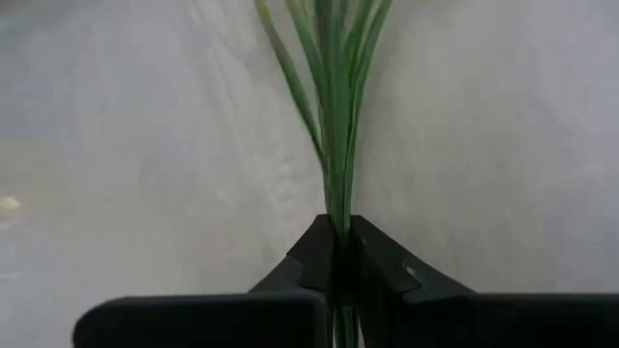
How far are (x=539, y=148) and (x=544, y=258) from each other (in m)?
0.04

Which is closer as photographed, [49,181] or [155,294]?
[155,294]

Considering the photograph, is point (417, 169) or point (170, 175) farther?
point (170, 175)

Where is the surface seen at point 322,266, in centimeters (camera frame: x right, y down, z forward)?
(0.2, 2.0, 7.0)

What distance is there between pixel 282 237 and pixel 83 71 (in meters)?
0.14

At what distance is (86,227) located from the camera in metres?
0.14

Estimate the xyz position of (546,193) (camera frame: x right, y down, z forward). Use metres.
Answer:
(0.076, 0.005, 0.100)

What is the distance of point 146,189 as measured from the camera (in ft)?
0.44

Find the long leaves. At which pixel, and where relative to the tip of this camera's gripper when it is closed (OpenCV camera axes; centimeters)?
(329, 67), offset (-0.4, -6.3, 1.4)

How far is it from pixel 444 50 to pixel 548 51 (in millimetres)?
35

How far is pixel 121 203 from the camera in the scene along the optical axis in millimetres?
136

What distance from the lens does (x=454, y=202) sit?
10.6 cm

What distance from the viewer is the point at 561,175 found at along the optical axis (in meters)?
0.10

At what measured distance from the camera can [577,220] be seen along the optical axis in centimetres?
9.7

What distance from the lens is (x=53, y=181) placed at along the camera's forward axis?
0.15m

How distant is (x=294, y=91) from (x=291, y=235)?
0.06 meters

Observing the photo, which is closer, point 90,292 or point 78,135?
point 90,292

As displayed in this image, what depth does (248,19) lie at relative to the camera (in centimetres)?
14.3
